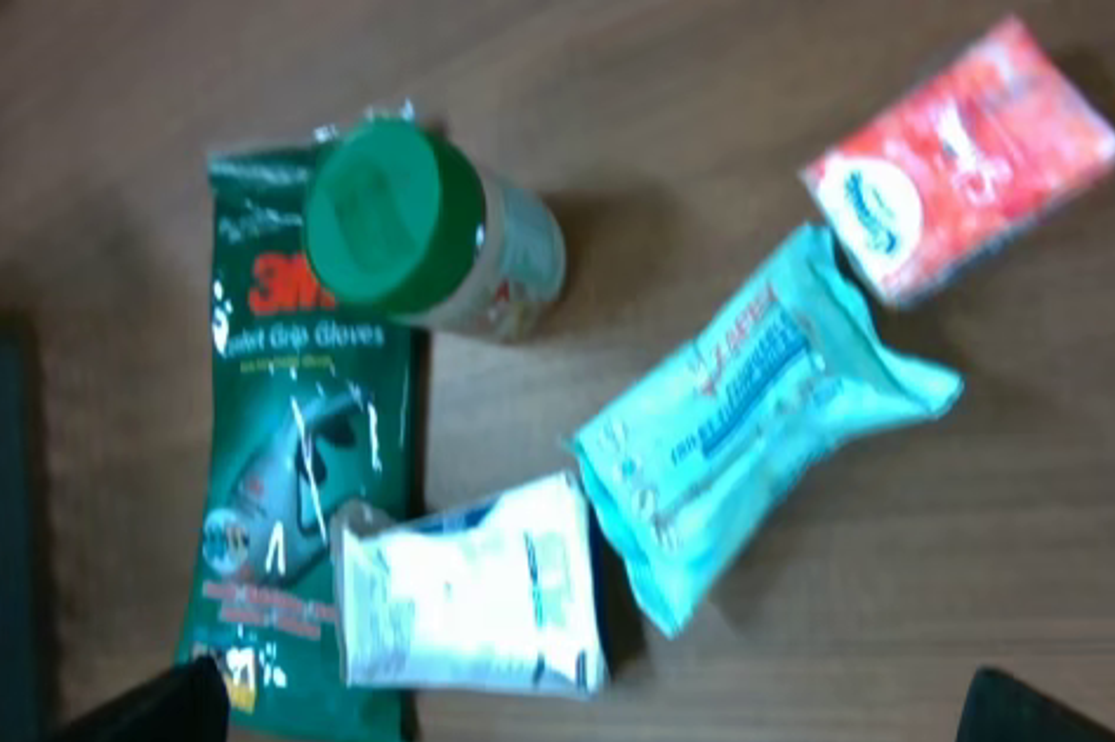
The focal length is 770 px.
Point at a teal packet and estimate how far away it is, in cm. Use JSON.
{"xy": [783, 385], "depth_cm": 22.7}
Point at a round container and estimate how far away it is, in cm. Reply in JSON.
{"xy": [434, 243], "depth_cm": 25.0}
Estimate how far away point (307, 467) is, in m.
0.352
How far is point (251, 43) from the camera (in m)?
0.441
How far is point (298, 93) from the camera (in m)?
0.416
